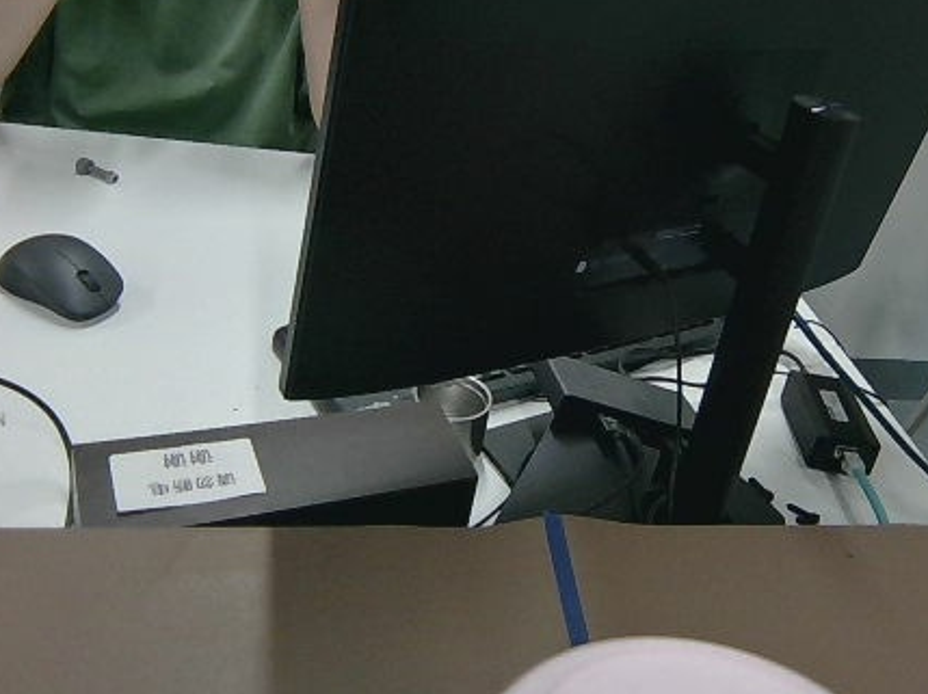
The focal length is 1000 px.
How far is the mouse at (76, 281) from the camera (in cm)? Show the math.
Actual size ~ 9.7 cm
Opposite edges: (8, 249), (118, 301)
Size in the image = sqrt((118 - 8)**2 + (301 - 249)**2) = 122 px
Distance from the camera = focal length * actual size / size in the image = 1000 * 9.7 / 122 = 79.5 cm
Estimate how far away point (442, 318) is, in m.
0.575
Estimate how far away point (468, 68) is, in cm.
48.8
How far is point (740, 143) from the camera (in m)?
0.611
